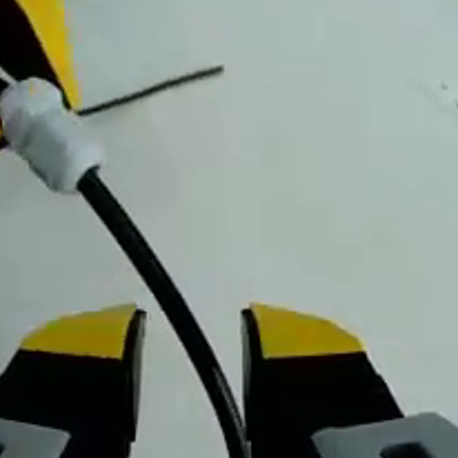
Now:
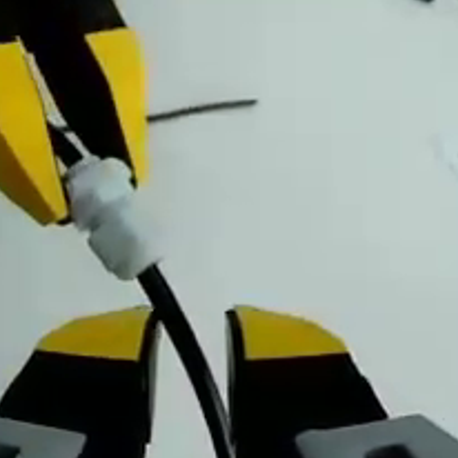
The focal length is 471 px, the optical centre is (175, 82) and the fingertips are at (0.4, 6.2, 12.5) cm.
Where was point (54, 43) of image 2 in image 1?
out of view
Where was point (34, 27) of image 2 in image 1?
out of view
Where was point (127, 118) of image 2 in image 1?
[49, 44]
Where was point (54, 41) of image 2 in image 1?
out of view
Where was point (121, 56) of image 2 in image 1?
out of view
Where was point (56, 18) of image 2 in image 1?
out of view
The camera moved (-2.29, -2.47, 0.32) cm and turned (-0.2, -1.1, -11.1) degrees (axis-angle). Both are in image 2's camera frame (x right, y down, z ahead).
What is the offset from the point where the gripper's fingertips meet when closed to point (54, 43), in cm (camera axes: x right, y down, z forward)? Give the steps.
Same point in image 1: out of view, so can't triangulate
Estimated depth ≈ 14.1 cm
Right of the camera = (x − centre x) × depth ÷ focal length = (54 − 175) × 14.1 ÷ 471 = -3.6 cm
Down from the camera = (y − centre y) × depth ÷ focal length = (43 − 82) × 14.1 ÷ 471 = -1.2 cm
From the fingertips = (right, down, depth) − fingertips = (-3.6, -1.2, 14.1) − (0.4, 6.2, 12.5) = (-4.0, -7.4, 1.6) cm
Would closing now pinch that exact spot? no
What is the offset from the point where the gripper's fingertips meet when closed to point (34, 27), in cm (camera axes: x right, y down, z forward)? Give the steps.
Same point in image 1: out of view, so can't triangulate
Estimated depth ≈ 14.3 cm
Right of the camera = (x − centre x) × depth ÷ focal length = (34 − 175) × 14.3 ÷ 471 = -4.3 cm
Down from the camera = (y − centre y) × depth ÷ focal length = (27 − 82) × 14.3 ÷ 471 = -1.7 cm
From the fingertips = (right, down, depth) − fingertips = (-4.3, -1.7, 14.3) − (0.4, 6.2, 12.5) = (-4.7, -7.9, 1.8) cm
Would closing now pinch that exact spot? no
